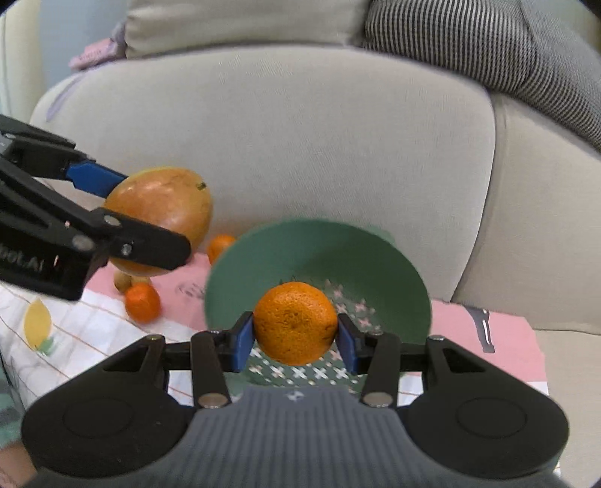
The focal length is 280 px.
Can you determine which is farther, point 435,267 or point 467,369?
point 435,267

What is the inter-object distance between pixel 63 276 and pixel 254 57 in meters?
0.338

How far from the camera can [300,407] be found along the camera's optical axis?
0.055 m

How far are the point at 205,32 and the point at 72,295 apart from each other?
397mm

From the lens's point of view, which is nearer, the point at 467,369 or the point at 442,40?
the point at 467,369

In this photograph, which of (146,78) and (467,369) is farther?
(146,78)

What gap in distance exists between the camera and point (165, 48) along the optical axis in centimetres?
31.6

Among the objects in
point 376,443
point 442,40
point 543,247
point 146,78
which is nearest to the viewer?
point 376,443

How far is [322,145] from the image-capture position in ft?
0.995

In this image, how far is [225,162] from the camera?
12.95 inches

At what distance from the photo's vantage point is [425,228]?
31.4cm

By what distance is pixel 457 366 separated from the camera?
7.4 centimetres

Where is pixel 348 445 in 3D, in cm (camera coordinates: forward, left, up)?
(4.4, -0.8, -3.5)

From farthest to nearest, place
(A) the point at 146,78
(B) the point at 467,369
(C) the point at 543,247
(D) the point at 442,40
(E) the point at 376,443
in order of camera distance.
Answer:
(A) the point at 146,78 > (C) the point at 543,247 > (D) the point at 442,40 > (B) the point at 467,369 > (E) the point at 376,443

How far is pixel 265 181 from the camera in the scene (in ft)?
1.077

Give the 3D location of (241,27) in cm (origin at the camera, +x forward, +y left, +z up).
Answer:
(28.8, 8.5, 31.0)

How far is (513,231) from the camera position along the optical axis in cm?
28.8

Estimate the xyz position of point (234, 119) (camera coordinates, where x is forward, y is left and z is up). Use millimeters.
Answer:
(311, 84, 165)

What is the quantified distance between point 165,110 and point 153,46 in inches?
5.65

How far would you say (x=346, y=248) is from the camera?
0.303 m

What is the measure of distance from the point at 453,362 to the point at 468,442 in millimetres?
38

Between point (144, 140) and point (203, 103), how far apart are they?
4.31 inches

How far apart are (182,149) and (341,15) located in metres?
0.284
